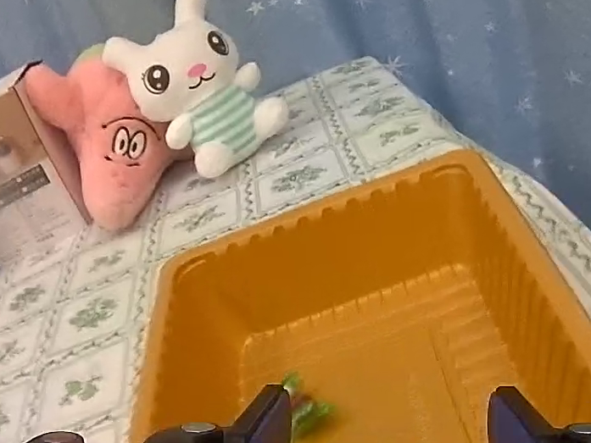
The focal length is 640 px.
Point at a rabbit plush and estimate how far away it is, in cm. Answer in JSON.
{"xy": [190, 81], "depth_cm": 58.2}
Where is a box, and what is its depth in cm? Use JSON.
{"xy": [11, 169], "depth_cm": 59.3}
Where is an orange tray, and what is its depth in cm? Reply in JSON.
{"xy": [412, 291], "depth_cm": 39.6}
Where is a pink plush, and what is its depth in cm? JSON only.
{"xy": [125, 154], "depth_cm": 61.3}
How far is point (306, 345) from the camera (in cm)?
38.7
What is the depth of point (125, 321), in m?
0.46
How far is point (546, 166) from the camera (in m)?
0.96
